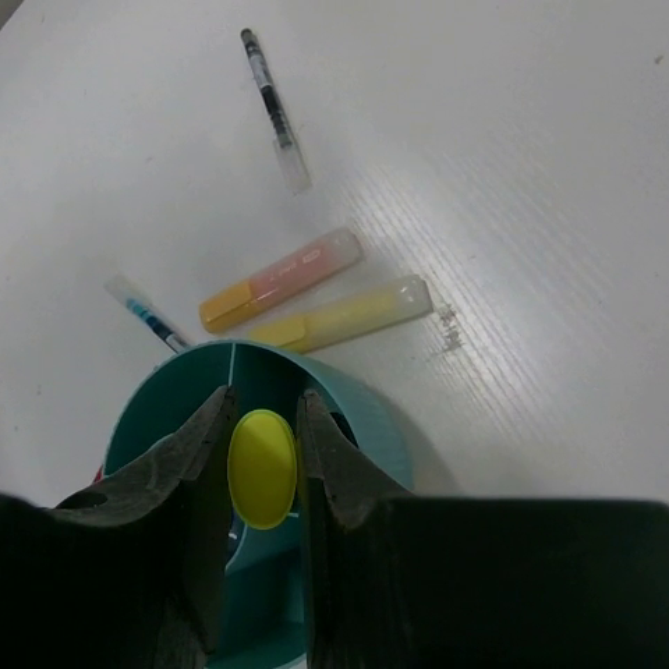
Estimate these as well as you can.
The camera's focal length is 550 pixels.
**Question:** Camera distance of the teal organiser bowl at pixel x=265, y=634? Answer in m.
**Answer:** About 0.269 metres.

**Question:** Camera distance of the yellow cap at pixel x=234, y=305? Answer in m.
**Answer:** About 0.360 metres.

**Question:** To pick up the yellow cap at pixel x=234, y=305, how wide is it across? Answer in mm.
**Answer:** Around 24 millimetres across.

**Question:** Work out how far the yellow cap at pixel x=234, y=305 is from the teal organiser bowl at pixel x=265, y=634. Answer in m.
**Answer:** Roughly 0.191 metres in a straight line.

